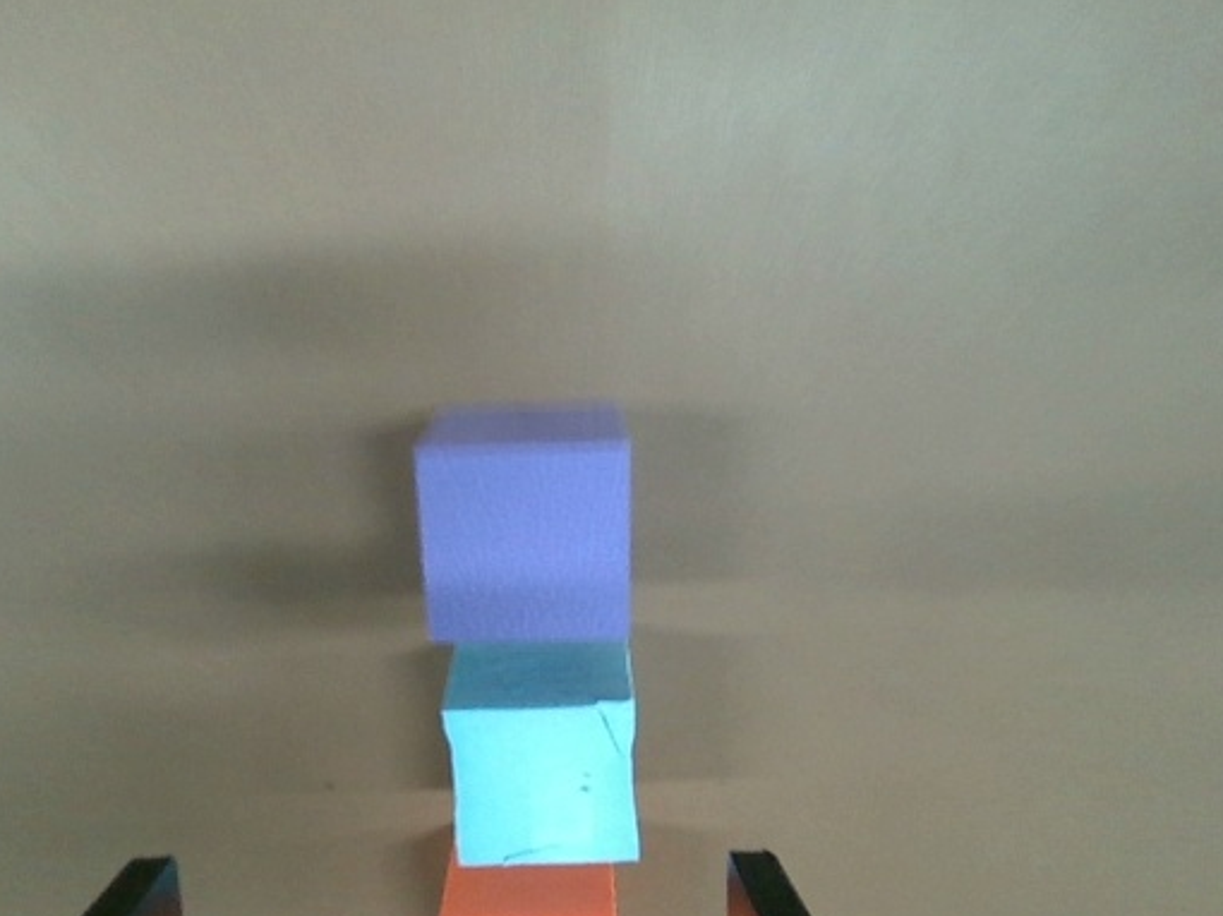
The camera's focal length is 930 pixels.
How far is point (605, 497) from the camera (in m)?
0.252
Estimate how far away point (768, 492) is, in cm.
31.3
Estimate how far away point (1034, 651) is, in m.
0.328
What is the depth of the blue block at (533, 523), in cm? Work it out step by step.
Actual span ~ 5.8 cm
Endpoints: (420, 523), (629, 523)
Span in the image = 629 - 420 = 209 px
Depth = focal length * actual span / span in the image = 930 * 5.8 / 209 = 25.8 cm
